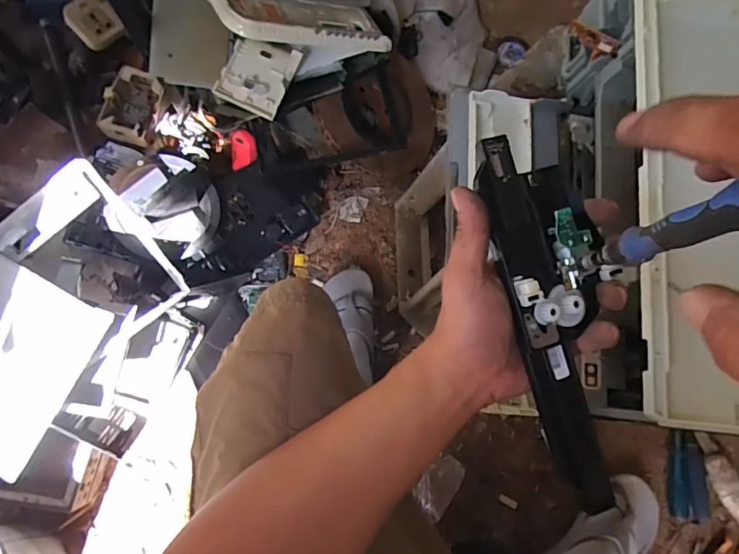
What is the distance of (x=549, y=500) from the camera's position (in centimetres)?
78.2

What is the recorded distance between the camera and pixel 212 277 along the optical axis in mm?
842

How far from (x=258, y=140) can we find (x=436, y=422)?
23.96 inches

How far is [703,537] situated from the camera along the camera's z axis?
0.759 meters

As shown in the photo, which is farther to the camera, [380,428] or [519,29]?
[519,29]

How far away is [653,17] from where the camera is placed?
41.9cm

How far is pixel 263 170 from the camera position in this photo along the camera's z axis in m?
0.765

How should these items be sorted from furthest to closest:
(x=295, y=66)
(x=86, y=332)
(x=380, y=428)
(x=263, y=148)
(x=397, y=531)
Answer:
(x=263, y=148), (x=295, y=66), (x=86, y=332), (x=397, y=531), (x=380, y=428)

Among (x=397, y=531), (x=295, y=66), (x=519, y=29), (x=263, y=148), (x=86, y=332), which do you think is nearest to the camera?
(x=397, y=531)

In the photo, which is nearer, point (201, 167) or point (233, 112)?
point (233, 112)

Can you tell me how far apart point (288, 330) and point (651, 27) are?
0.405 metres

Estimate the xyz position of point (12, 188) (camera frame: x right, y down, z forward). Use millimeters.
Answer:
(-601, -149, 806)

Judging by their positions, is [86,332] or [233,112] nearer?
[86,332]

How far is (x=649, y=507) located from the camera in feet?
2.497

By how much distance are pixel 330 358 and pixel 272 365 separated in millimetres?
42

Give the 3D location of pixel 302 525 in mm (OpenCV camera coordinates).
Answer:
(-38, 138, 266)

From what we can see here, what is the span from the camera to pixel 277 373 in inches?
13.07

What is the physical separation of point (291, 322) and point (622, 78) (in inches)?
15.09

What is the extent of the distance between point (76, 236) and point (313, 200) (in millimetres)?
374

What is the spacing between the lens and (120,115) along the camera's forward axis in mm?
817

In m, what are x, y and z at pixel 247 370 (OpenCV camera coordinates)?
(-0.086, 0.066, 0.338)

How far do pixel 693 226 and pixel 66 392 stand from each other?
638 mm

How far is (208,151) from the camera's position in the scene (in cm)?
86.2
